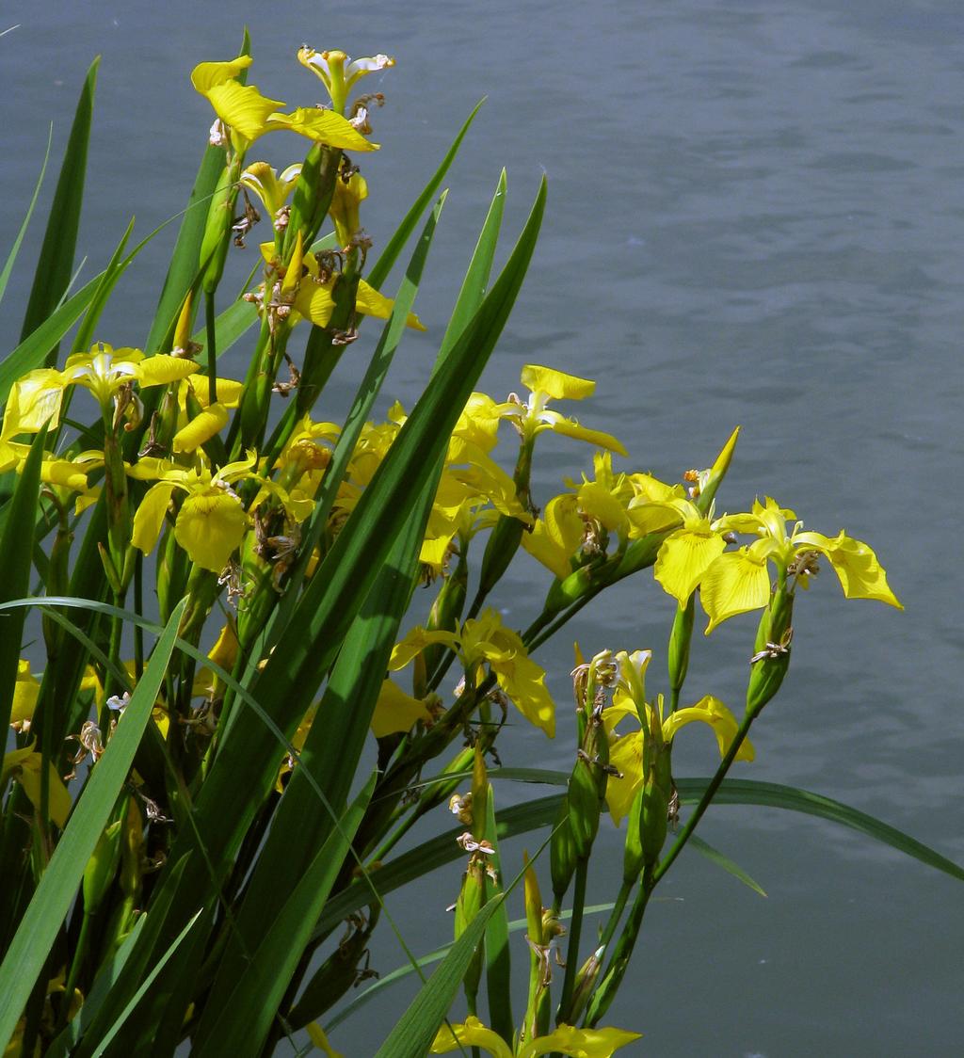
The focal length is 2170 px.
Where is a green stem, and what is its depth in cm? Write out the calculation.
Pixel: (655, 878)
Opposite edges: (586, 1021), (757, 710)
Size in pixels = √((757 - 586)² + (1021 - 710)²) = 355 px
Physical size ≈ 14.3 cm
Distance = focal length × physical size / size in pixels = 2170 × 14.3 / 355 = 87.4 cm
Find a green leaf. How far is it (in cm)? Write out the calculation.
Pixel: (339, 595)
Opposite edges: (148, 1026), (542, 188)
Size in pixels = √((542 - 148)² + (1026 - 188)²) = 926 px
Physical size ≈ 38.7 cm
Distance = focal length × physical size / size in pixels = 2170 × 38.7 / 926 = 90.7 cm
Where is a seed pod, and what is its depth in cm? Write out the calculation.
Pixel: (313, 195)
Opposite edges: (286, 256), (329, 147)
Size in pixels = √((329 - 286)² + (256 - 147)²) = 117 px
Physical size ≈ 5.0 cm
Distance = focal length × physical size / size in pixels = 2170 × 5.0 / 117 = 92.7 cm
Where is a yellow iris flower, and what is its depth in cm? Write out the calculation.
Pixel: (791, 557)
Opposite edges: (708, 566), (875, 560)
Size in pixels = √((875 - 708)² + (566 - 560)²) = 167 px
Physical size ≈ 7.0 cm
Distance = focal length × physical size / size in pixels = 2170 × 7.0 / 167 = 91.0 cm
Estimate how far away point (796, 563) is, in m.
0.91
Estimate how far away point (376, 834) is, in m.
1.00
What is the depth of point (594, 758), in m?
0.86
